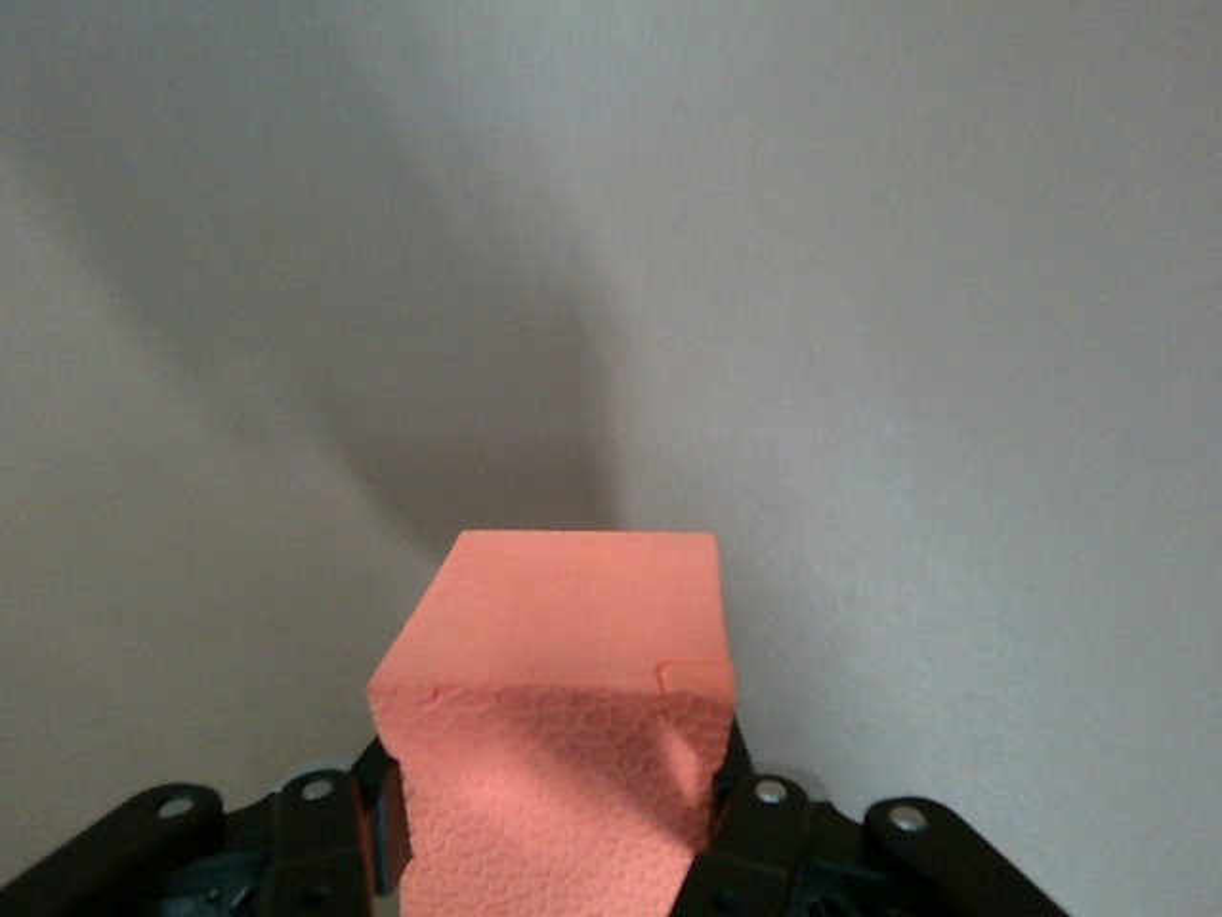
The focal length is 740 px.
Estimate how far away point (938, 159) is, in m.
0.21
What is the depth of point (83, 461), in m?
0.24
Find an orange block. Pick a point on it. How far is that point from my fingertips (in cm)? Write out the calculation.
Where the fingertips would meet: pixel (570, 746), depth ≈ 16.4 cm
Orange block: pixel (554, 688), depth ≈ 11.9 cm
Forward = object depth − fingertip depth = 11.9 − 16.4 = -4.5 cm
Right of the fingertips ≈ 0.0 cm
Down from the fingertips ≈ -2.6 cm
Straight-line distance = √(forward² + right² + down²) = √((-4.5)² + 0.0² + (-2.6)²) = 5.2 cm
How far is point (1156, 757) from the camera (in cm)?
26.4
